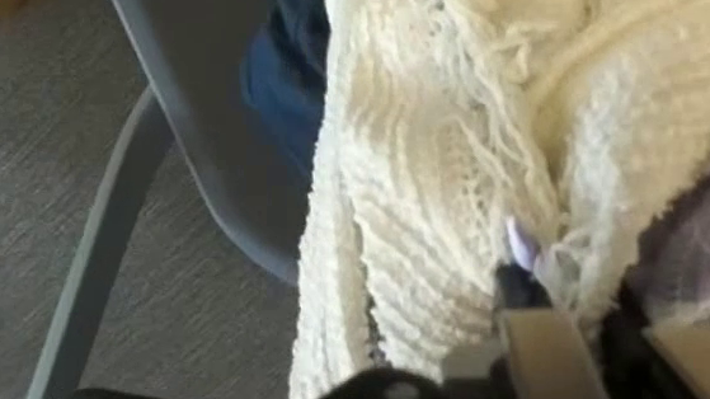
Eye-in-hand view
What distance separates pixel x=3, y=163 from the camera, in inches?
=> Approximately 63 inches
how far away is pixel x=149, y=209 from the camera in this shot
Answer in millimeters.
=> Approximately 1572 millimeters
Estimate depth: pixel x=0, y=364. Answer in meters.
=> Approximately 1.74 meters
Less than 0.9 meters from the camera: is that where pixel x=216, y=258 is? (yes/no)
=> No
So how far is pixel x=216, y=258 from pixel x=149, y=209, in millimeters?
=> Approximately 139 millimeters
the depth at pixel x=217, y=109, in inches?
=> Approximately 24 inches
